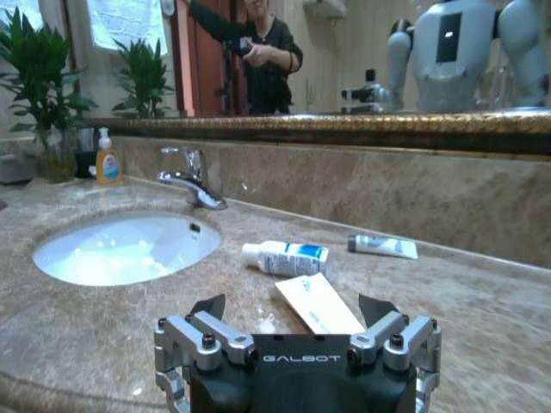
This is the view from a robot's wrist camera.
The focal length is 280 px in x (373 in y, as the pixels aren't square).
distance camera to the packet at (x=316, y=303) (centimetres): 34.7
greater camera distance (the tube at (x=284, y=256), the spot at pixel (x=278, y=103)): spot at pixel (x=278, y=103)
the spot at pixel (x=300, y=234) z-depth (centimetres): 58.5
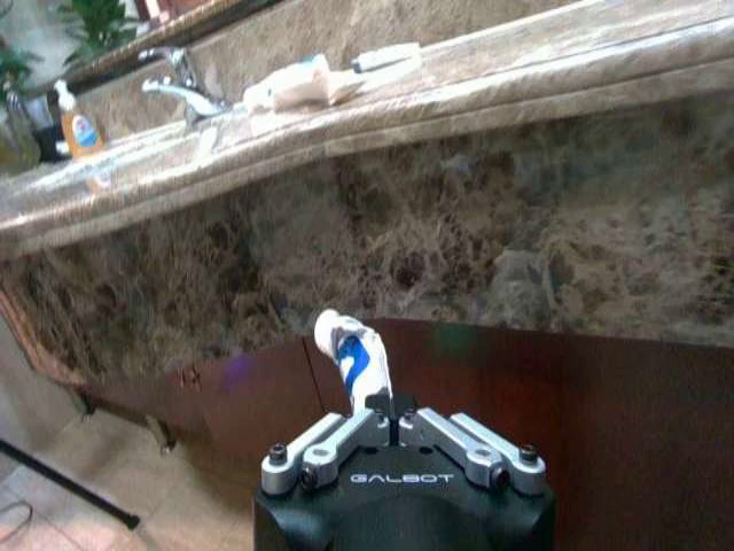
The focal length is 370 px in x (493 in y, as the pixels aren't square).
distance camera to the spot at pixel (x=6, y=141) (centimetres): 110.6
the spot at pixel (x=210, y=70) z-depth (centimetres): 83.5
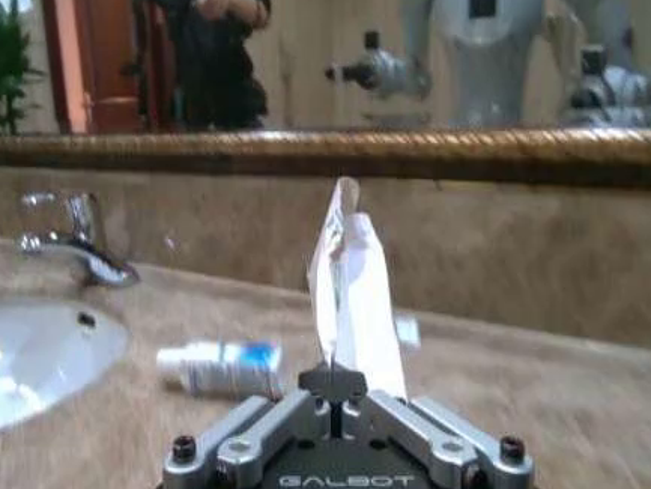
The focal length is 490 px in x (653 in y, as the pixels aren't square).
distance camera to the spot at pixel (x=510, y=318) (centimetres): 58.3
the spot at pixel (x=483, y=15) z-depth (centimetres): 126.3
